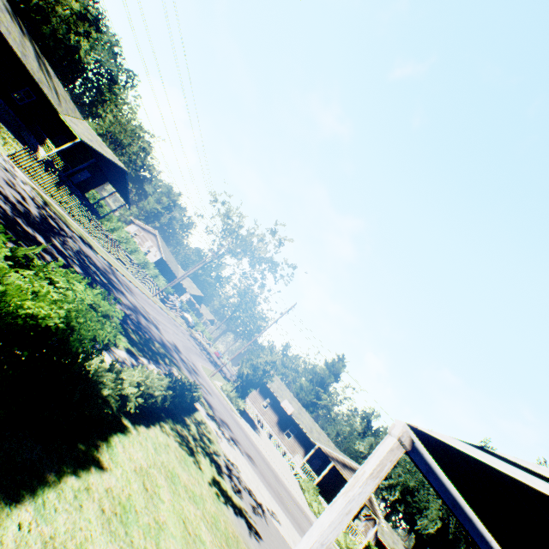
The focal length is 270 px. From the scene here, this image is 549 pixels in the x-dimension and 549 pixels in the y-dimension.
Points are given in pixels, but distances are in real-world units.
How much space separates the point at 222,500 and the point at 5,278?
907cm

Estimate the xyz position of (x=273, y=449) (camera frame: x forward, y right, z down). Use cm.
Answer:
(3419, -16, 2174)

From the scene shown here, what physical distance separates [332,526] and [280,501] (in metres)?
15.0

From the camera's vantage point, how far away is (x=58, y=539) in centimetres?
327

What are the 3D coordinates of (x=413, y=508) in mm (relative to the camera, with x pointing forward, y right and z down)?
(47406, 24073, 40369)

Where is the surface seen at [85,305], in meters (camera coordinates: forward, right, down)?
(3.79, -2.61, 0.43)

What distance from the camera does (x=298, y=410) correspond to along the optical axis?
4150cm

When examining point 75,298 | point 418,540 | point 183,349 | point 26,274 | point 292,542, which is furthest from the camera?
point 418,540

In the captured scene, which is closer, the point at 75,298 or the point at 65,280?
the point at 75,298

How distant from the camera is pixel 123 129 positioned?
69.9 metres

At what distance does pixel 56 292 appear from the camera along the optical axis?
3469 millimetres

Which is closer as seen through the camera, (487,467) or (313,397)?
(487,467)

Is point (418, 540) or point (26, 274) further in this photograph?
point (418, 540)

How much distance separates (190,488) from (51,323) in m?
6.63

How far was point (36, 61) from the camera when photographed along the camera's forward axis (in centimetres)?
2623

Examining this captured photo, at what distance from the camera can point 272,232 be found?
40875 mm

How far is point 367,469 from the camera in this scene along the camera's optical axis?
176 inches

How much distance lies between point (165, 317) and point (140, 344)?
18.6m

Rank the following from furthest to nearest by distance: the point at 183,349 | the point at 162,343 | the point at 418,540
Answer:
the point at 418,540 → the point at 183,349 → the point at 162,343

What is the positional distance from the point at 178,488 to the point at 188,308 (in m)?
66.4

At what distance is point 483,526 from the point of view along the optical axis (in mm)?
4949

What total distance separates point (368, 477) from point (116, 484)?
4317 millimetres

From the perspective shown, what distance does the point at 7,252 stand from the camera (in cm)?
283
